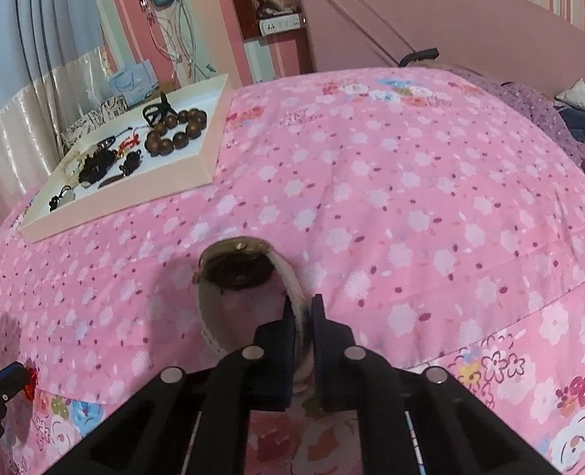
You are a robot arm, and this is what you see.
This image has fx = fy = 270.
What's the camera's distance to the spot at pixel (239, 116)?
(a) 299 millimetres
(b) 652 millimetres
(a) 299 millimetres
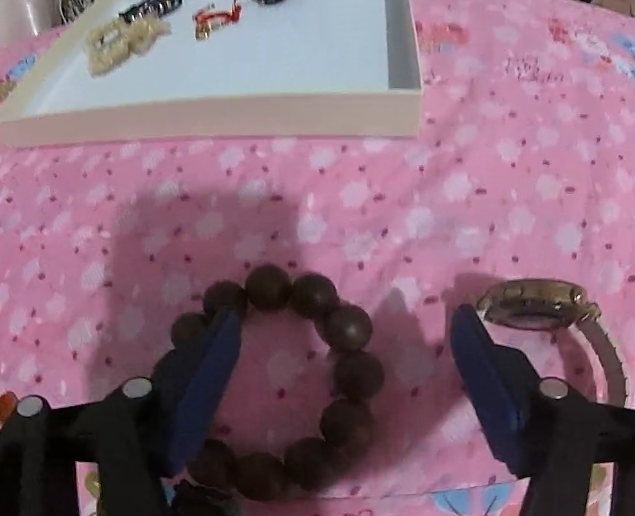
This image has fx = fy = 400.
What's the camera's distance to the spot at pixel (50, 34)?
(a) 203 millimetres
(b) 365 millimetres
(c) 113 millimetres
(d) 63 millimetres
(b) 365 millimetres
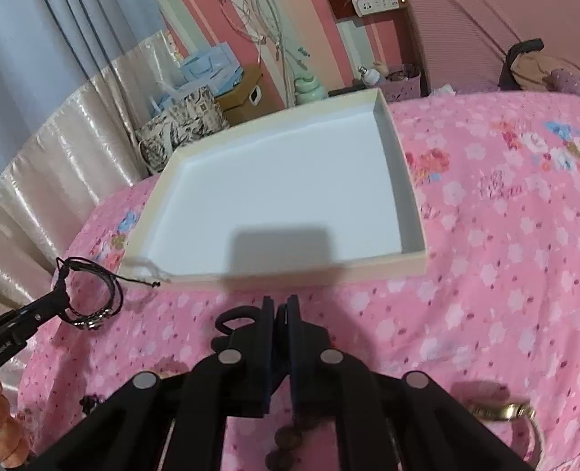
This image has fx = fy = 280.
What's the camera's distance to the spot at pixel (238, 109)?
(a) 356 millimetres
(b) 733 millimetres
(b) 733 millimetres
